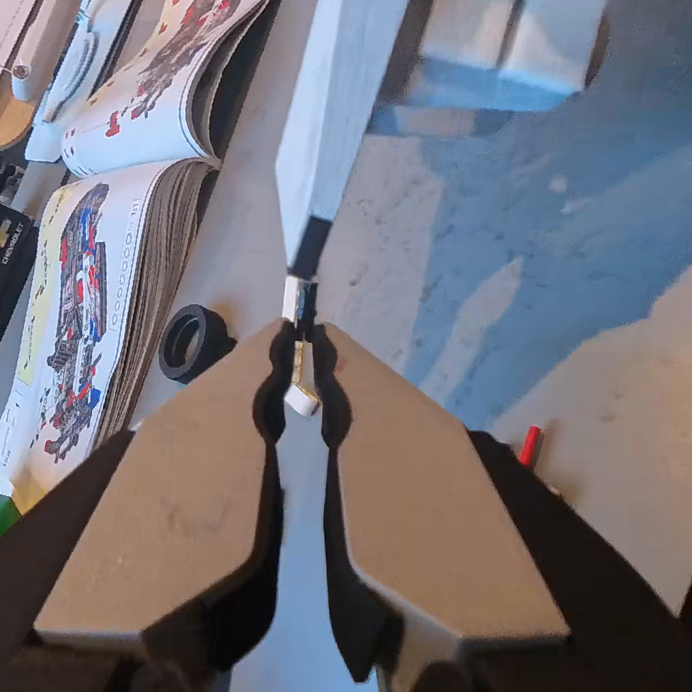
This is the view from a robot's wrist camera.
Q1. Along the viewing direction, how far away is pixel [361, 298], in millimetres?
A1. 235 millimetres

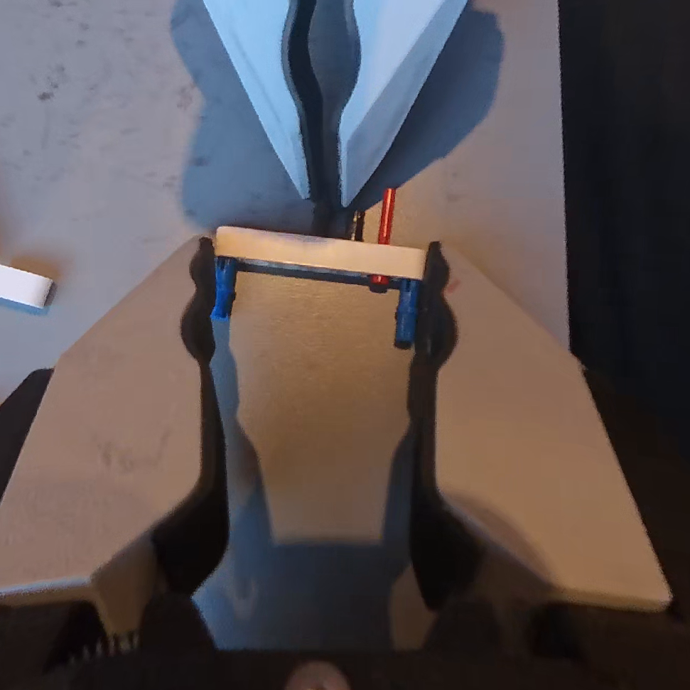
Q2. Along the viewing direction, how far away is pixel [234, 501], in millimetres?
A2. 147 millimetres

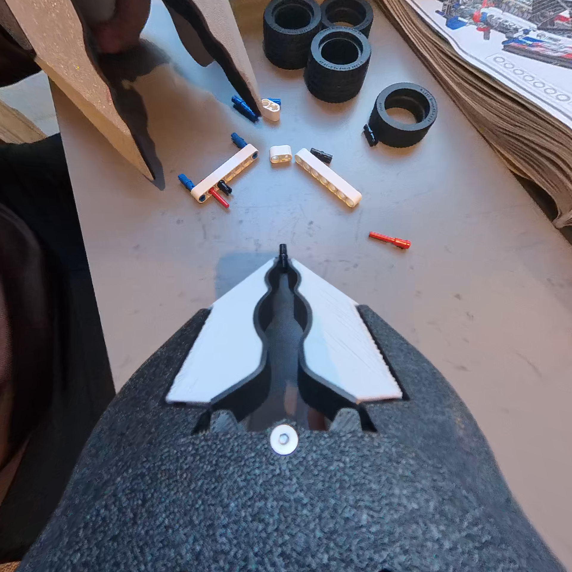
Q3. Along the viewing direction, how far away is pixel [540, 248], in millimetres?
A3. 155 millimetres

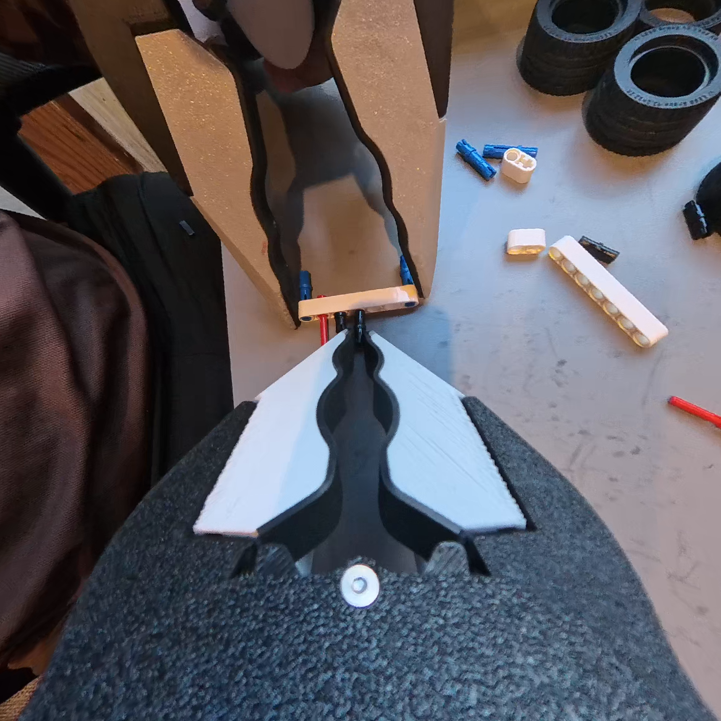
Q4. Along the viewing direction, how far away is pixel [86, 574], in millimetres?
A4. 222 millimetres

